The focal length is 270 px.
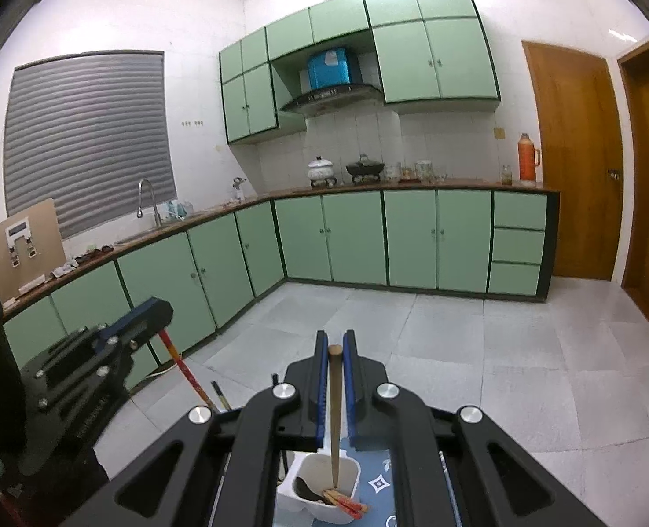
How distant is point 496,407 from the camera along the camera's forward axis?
83.7cm

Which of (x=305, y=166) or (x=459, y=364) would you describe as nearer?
(x=459, y=364)

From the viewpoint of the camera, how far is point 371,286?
6.756ft

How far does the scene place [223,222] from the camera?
173.9 cm

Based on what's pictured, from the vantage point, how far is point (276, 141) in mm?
2546

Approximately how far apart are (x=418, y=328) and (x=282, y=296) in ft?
3.65

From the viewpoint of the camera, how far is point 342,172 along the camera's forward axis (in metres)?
2.34

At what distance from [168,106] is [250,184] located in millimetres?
1197

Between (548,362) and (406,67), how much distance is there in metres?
1.94

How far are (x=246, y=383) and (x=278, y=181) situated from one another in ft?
6.80

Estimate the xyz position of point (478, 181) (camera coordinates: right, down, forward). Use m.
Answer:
(1.023, -0.562, 1.541)

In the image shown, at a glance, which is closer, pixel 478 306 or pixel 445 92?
pixel 445 92

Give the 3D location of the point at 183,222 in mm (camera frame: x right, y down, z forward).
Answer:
(-903, -268, 1544)

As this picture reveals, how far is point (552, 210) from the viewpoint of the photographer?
117.5 cm

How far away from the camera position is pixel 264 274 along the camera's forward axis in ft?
7.05

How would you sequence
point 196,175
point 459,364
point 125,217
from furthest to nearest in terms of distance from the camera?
point 196,175 → point 125,217 → point 459,364

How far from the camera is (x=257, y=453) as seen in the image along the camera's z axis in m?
0.05

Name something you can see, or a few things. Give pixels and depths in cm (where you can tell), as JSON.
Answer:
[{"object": "brown wooden chopstick", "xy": [334, 417]}, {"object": "white utensil holder", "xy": [317, 491], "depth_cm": 23.8}, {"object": "red-and-tan chopsticks", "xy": [350, 504]}, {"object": "blue mat", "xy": [378, 513]}]
